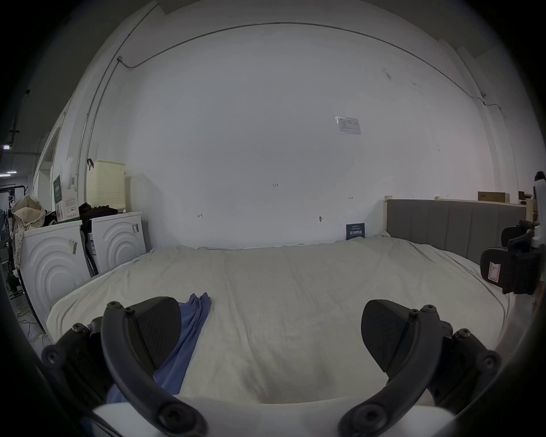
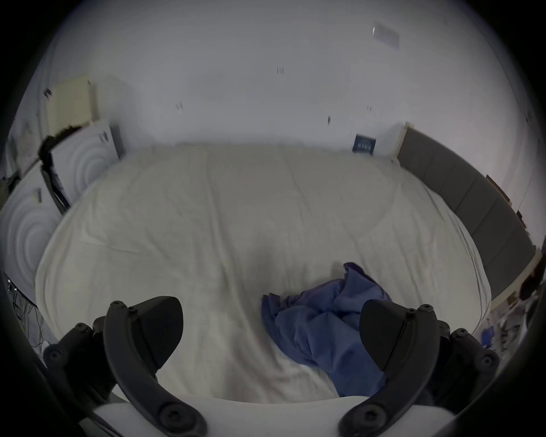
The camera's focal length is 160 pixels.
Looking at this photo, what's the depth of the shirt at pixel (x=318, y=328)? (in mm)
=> 159
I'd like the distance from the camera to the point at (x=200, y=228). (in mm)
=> 367
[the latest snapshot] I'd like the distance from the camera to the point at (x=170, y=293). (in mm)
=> 248
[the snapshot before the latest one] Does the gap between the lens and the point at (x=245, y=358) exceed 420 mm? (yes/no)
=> No
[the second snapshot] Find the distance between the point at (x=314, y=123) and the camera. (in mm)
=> 897
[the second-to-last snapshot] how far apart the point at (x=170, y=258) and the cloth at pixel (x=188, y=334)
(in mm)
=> 764
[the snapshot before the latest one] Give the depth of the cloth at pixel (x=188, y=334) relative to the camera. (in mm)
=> 311
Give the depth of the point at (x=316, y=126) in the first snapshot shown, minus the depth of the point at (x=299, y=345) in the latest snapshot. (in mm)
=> 1004
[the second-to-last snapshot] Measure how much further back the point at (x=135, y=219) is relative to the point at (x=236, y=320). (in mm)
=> 690
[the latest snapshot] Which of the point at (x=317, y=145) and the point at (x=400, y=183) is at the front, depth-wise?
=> point at (x=400, y=183)
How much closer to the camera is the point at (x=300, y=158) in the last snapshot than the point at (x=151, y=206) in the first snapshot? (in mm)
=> 551
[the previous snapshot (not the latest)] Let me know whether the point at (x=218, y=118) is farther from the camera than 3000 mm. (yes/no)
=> No
